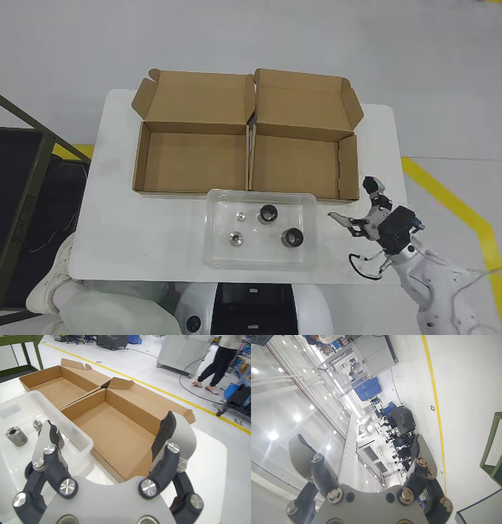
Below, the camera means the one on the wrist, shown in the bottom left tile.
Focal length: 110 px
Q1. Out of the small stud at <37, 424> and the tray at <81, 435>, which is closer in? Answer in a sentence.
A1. Looking at the small stud at <37, 424> and the tray at <81, 435>, what sits nearer the lens is the tray.

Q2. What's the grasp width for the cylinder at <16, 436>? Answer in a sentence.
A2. In reality, the cylinder at <16, 436> is 37 mm wide.

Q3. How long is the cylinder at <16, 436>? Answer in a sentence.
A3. The maximum extent of the cylinder at <16, 436> is roughly 61 mm.

